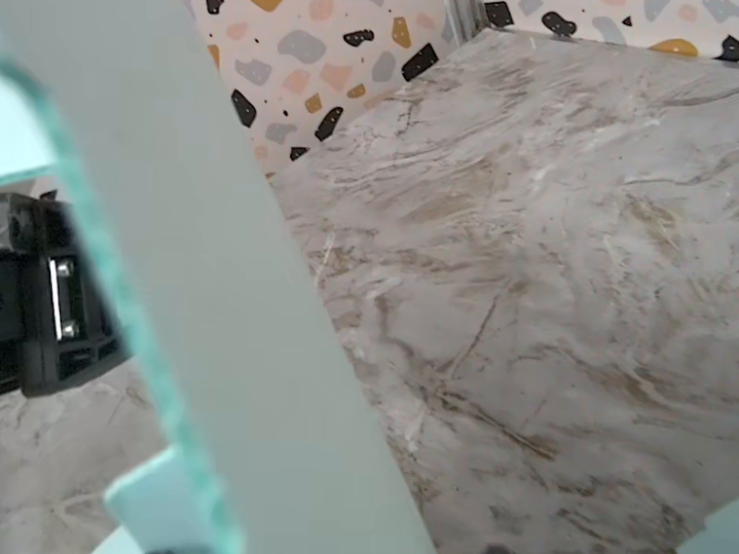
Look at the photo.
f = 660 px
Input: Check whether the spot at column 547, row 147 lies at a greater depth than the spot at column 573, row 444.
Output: Yes
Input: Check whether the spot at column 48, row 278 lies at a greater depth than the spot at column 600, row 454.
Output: No
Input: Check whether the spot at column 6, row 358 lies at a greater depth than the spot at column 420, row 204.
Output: No
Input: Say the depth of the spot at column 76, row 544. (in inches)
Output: 16.8 inches
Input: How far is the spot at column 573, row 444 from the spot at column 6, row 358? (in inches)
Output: 11.1 inches
